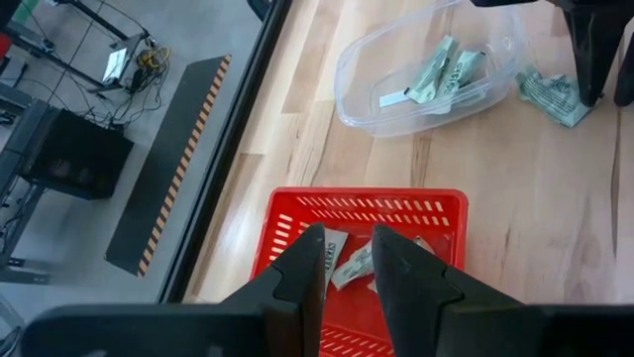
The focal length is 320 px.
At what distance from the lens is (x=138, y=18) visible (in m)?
3.090

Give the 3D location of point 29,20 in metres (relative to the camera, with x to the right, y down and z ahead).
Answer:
(-3.088, -1.718, 3.382)

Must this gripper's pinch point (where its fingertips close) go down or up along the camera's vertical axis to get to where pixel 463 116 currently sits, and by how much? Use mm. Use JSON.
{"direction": "up", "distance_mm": 73}

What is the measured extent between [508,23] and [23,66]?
4995 mm

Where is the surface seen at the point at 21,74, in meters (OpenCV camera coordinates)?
(-3.393, -1.219, 3.611)

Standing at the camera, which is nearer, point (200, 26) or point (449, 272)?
point (449, 272)

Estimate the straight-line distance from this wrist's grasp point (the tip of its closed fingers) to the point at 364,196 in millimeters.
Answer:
124

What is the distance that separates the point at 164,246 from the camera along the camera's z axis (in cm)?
165.8

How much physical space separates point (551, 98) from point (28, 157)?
247.9 centimetres

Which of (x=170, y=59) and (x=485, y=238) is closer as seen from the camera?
(x=485, y=238)

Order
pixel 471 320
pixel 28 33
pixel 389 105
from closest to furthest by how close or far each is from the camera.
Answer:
pixel 471 320 < pixel 389 105 < pixel 28 33

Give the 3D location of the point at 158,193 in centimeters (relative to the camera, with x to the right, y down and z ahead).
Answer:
(-93.7, 6.7, 184.6)

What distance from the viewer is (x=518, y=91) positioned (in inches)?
9.82

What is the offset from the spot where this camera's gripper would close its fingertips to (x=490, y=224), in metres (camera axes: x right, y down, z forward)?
(0.111, 0.011, 0.118)

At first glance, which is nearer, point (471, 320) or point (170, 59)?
point (471, 320)

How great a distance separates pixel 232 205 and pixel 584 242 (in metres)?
0.315

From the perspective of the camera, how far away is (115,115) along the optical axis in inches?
100.90

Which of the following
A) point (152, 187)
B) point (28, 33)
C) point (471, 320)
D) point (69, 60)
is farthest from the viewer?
point (69, 60)

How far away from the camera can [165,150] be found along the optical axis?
197.8cm

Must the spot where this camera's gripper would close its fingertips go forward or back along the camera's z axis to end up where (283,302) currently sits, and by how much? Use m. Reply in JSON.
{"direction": "back", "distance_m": 0.052}

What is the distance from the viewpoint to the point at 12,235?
2.047m

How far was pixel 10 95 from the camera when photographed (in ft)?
7.100

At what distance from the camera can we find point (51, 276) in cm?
215.1

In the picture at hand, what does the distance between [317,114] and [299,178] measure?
0.075m

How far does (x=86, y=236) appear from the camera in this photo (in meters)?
2.098

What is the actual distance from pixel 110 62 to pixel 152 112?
0.933 meters

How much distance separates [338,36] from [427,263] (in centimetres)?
36.2
